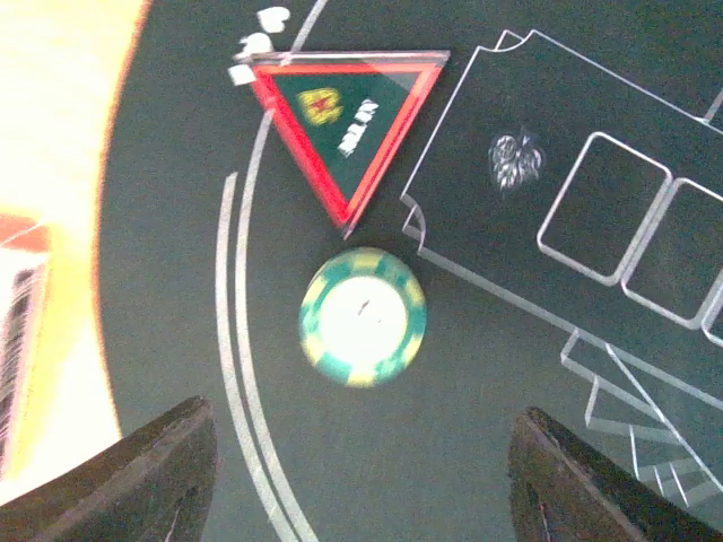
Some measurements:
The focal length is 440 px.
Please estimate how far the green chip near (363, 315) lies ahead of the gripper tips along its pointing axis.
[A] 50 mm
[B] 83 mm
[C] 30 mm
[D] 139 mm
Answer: A
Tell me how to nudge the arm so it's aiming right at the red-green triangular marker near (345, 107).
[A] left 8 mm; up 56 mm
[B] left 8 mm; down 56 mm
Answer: A
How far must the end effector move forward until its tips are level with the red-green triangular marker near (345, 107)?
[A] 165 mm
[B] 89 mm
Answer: B
